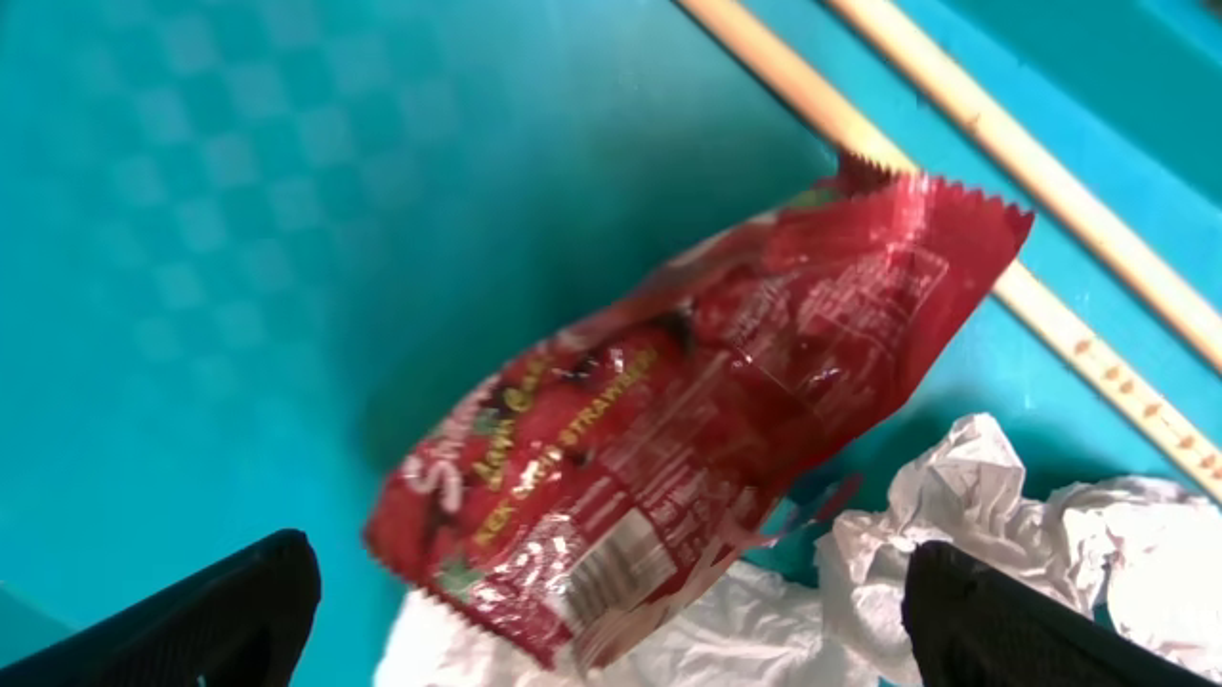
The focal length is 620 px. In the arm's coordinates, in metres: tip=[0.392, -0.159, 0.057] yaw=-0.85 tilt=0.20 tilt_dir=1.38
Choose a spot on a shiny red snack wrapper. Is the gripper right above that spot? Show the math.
Shiny red snack wrapper: at (583, 495)
Going straight down, the gripper lands at: (619, 509)
Gap right in the picture ≈ -0.007 m
Gap up in the picture ≈ 0.002 m
Picture right, in the arm's axes = (cos(yaw), sin(yaw)) = (cos(-0.85), sin(-0.85)) = (0.660, -0.751)
Picture up, in the arm's axes = (-sin(yaw), cos(yaw)) = (0.751, 0.660)
Move = gap right · picture right + gap up · picture up = -0.007 · (0.660, -0.751) + 0.002 · (0.751, 0.660) = (-0.003, 0.007) m
Target = tip + move = (0.392, -0.159) + (-0.003, 0.007) = (0.389, -0.152) m
Distance to move = √((-0.003)² + 0.007²) = 0.008 m
Lined up (within 0.02 m)? 0.008 < 0.02, so yes
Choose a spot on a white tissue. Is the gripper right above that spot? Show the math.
White tissue: at (1127, 525)
Going straight down, the gripper lands at: (619, 509)
Gap right in the picture ≈ 0.097 m
Gap up in the picture ≈ -0.006 m
Picture right, in the arm's axes = (cos(yaw), sin(yaw)) = (cos(-0.85), sin(-0.85)) = (0.660, -0.751)
Picture up, in the arm's axes = (-sin(yaw), cos(yaw)) = (0.751, 0.660)
Move = gap right · picture right + gap up · picture up = 0.097 · (0.660, -0.751) + (-0.006) · (0.751, 0.660) = (0.060, -0.077) m
Target = tip + move = (0.392, -0.159) + (0.060, -0.077) = (0.452, -0.236) m
Distance to move = √(0.060² + (-0.077)²) = 0.098 m
Lined up (within 0.02 m)? 0.098 ≥ 0.02, so no
